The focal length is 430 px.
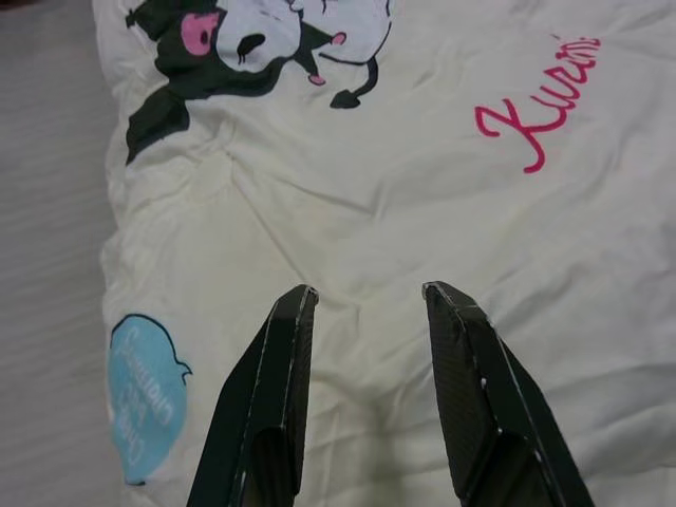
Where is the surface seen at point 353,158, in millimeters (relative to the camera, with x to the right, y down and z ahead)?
(6, -52, 233)

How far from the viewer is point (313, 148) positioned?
24.4 centimetres

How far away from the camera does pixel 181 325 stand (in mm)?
215

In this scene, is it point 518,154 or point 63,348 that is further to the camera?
point 63,348

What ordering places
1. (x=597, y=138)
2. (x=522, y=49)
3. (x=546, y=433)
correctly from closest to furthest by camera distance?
(x=546, y=433) < (x=597, y=138) < (x=522, y=49)

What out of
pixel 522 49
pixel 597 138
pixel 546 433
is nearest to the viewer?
pixel 546 433

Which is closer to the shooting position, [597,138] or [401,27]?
[597,138]

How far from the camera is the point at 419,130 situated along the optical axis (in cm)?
23.7

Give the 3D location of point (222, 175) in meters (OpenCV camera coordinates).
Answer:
(-0.070, -0.046, 0.252)

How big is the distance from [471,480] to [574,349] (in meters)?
0.120

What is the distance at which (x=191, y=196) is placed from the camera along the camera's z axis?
0.252 meters

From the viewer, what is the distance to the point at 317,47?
0.939 ft

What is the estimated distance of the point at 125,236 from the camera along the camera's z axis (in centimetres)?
26.9

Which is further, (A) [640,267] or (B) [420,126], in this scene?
(B) [420,126]

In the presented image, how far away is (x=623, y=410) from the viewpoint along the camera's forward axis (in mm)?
168

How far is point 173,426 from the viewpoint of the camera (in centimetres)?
20.0

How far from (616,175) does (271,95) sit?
7.86 inches

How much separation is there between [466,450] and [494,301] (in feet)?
0.368

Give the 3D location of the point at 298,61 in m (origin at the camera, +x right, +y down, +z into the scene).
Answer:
(-0.029, -0.127, 0.283)

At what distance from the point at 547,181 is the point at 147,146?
0.826 ft

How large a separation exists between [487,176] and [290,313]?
154 mm

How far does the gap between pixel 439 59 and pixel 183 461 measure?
26.1cm

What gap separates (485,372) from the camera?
0.247 feet
